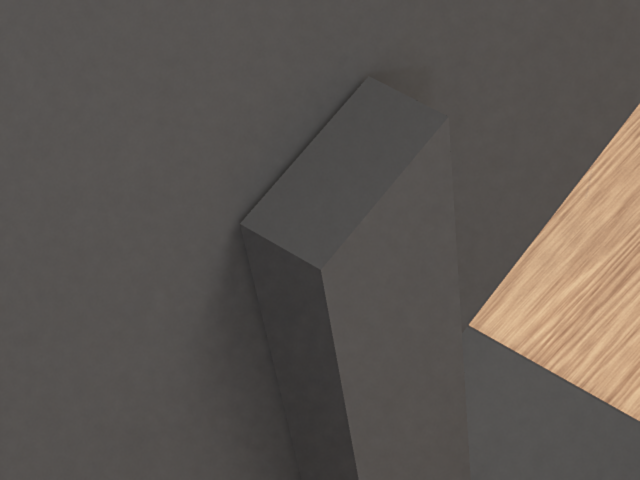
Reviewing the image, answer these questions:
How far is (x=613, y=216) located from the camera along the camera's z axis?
2.496 ft

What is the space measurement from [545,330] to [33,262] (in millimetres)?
397

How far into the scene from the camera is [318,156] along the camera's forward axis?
0.445 metres

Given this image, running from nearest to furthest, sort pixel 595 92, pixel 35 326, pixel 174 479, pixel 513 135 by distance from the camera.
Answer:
pixel 35 326 < pixel 174 479 < pixel 513 135 < pixel 595 92

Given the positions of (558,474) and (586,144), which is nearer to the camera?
(586,144)

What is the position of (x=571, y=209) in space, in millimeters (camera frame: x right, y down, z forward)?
(109, -13, 765)

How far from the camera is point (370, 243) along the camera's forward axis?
44.4 centimetres

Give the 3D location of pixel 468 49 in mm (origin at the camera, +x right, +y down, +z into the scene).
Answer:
(43, -55, 508)

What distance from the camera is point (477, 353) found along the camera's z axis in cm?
71.8

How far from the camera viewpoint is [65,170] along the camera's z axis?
0.362 m

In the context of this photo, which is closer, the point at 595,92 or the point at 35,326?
the point at 35,326

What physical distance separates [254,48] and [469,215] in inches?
7.28

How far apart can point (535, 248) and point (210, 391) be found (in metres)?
0.312

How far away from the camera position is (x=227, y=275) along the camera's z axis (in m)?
0.447

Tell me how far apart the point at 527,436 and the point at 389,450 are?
0.574ft

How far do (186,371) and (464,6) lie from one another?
130 millimetres

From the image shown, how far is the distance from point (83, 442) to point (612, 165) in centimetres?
40.6

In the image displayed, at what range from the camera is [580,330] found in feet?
2.399

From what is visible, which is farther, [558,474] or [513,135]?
[558,474]

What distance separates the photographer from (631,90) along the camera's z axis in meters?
0.656

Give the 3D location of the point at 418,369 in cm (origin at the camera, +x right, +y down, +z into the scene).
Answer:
(2.9, 3.8, 51.9)

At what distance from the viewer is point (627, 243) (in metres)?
0.752

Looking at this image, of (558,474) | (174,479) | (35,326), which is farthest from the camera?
(558,474)
